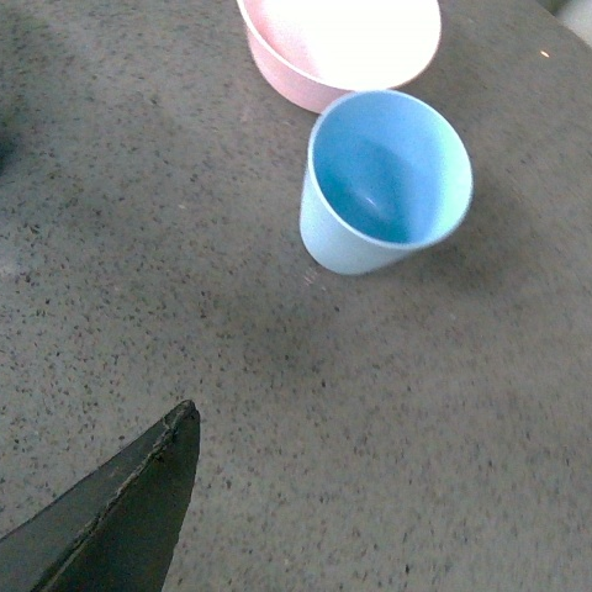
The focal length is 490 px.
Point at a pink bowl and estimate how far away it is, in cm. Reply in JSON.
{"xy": [320, 49], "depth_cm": 31.7}
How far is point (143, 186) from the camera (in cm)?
26.5
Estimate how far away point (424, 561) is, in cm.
26.4
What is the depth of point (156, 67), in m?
0.284
